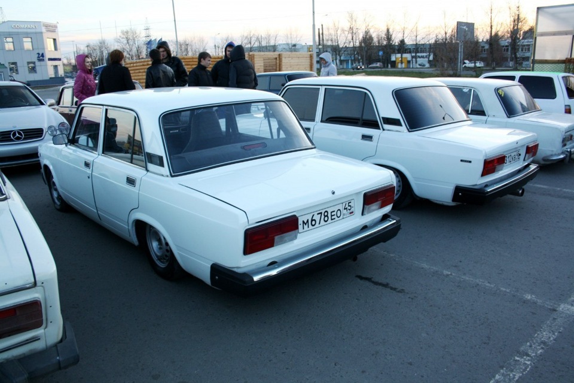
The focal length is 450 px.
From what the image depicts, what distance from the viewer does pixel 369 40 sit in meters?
64.2

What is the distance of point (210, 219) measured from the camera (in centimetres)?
295

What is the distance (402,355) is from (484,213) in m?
3.27

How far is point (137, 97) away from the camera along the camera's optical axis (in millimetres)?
4035

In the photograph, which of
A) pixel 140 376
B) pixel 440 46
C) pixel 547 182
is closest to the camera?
pixel 140 376

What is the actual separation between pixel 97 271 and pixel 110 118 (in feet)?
4.69

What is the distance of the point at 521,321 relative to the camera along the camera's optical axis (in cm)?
323

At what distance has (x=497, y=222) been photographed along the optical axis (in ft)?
17.3

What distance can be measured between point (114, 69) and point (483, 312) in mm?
7003

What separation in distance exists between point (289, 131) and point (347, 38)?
64836mm

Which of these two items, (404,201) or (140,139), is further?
(404,201)

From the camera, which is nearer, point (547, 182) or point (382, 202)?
point (382, 202)

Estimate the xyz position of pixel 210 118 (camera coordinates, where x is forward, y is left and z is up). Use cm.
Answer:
(385, 66, 63)

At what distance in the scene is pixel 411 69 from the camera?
54.3 meters

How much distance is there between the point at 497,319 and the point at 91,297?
125 inches

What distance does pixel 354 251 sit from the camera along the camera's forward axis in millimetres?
3477

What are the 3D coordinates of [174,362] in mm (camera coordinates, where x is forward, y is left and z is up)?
(2861, 712, -1084)

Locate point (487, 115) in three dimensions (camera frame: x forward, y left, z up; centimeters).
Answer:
(729, -324, 122)

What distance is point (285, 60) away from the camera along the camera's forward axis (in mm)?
24031

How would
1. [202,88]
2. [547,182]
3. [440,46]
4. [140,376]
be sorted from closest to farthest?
[140,376]
[202,88]
[547,182]
[440,46]

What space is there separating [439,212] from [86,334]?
421 cm

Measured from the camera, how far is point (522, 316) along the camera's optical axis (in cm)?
329

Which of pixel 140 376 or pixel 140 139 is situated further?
pixel 140 139
